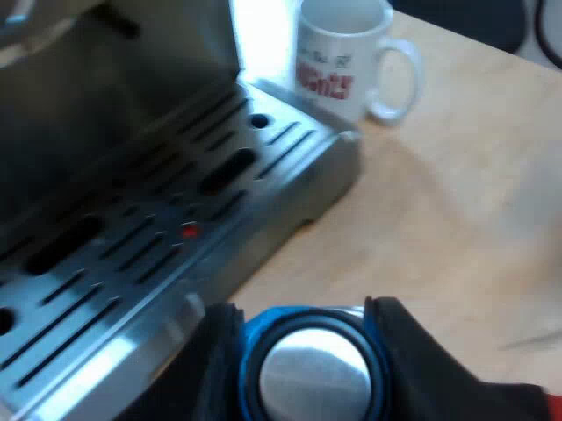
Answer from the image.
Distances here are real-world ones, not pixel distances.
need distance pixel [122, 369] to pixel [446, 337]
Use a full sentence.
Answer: The estimated distance from pixel [446, 337] to pixel [122, 369] is 210 millimetres.
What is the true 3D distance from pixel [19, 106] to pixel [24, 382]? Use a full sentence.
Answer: Pixel [19, 106] and pixel [24, 382] sit about 154 millimetres from each other.
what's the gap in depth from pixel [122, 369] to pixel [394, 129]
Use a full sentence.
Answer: Behind pixel [122, 369], at a greater camera distance, sits pixel [394, 129], by 208 millimetres.
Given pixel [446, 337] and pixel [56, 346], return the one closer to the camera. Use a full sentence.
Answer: Of pixel [446, 337] and pixel [56, 346], the shallower in depth is pixel [56, 346].
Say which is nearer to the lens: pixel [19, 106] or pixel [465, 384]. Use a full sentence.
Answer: From the camera's viewpoint, the closer of pixel [19, 106] and pixel [465, 384] is pixel [465, 384].
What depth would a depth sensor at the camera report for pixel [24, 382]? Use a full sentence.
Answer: In this image, the depth of pixel [24, 382] is roughly 277 millimetres.
